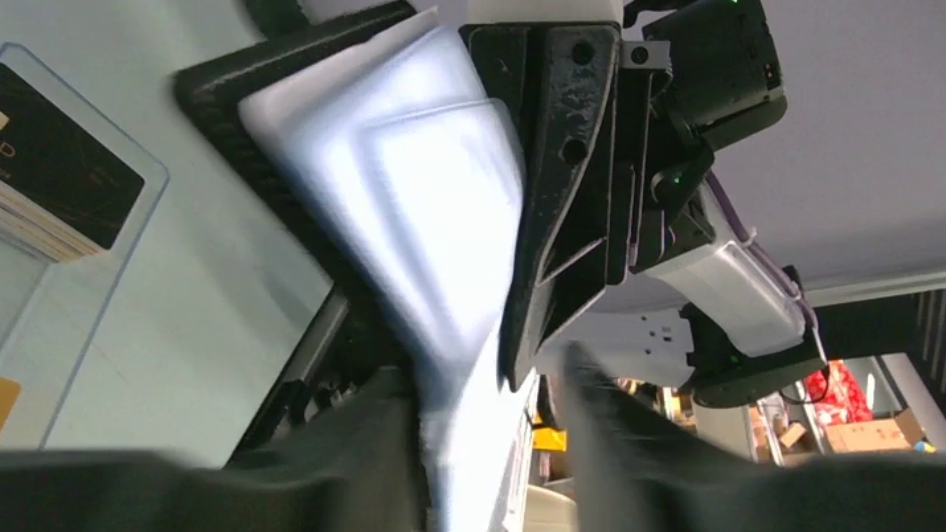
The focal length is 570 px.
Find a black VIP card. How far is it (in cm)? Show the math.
Position in the image: (11, 133)
Opposite edges: (23, 195), (74, 122)
Size in pixels = √((74 − 23)² + (195 − 122)²) = 89 px
Real size ≈ 4.3 cm
Distance from the camera = focal length × real size / size in pixels = 570 × 4.3 / 89 = 27.5 cm
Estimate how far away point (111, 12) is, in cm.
38.7
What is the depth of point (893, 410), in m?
4.32
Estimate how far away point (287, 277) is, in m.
0.52
